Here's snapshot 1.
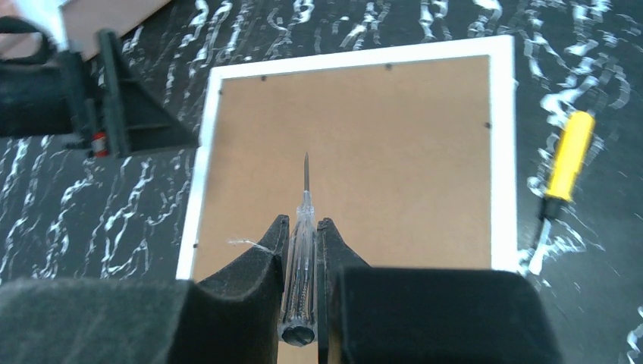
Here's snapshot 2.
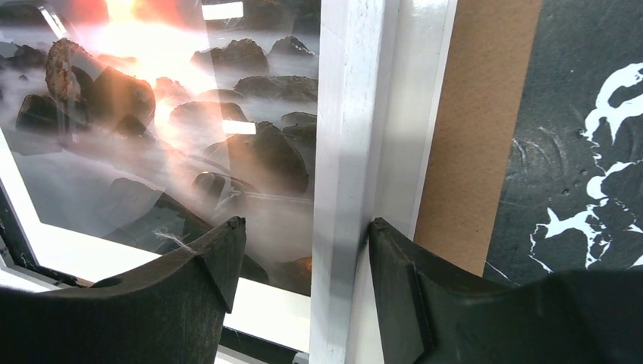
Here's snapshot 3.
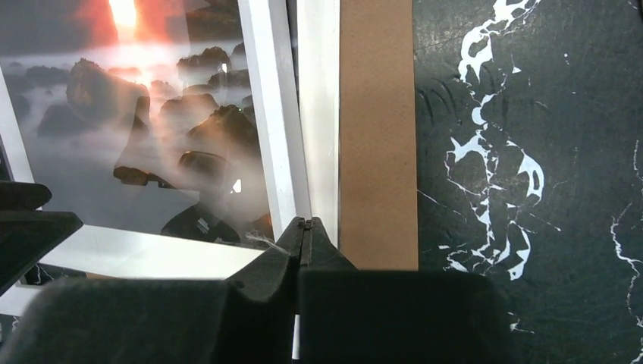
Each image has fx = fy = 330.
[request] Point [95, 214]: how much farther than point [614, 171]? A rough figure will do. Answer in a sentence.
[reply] Compared with point [614, 171], point [95, 214] is farther from the lens by 111 mm.
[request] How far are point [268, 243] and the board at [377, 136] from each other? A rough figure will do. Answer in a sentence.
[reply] The board at [377, 136] lies at a distance from point [268, 243] of about 112 mm.
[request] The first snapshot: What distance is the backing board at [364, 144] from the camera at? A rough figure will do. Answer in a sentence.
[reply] The camera sees the backing board at [364, 144] at a depth of 338 mm.
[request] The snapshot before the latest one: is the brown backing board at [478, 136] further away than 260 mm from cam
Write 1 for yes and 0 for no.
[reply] 0
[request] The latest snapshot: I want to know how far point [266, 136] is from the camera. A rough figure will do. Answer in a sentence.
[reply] Point [266, 136] lies at roughly 212 mm from the camera.
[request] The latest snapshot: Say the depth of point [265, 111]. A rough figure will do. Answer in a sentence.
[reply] Measured from the camera, point [265, 111] is 187 mm away.
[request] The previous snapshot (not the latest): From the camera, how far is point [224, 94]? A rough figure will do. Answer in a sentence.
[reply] From the look of it, point [224, 94] is 158 mm from the camera.
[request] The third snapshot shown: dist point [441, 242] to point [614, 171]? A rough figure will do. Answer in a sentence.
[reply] Point [441, 242] and point [614, 171] sit about 97 mm from each other.
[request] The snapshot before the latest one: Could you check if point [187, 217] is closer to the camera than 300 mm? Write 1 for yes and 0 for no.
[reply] 1
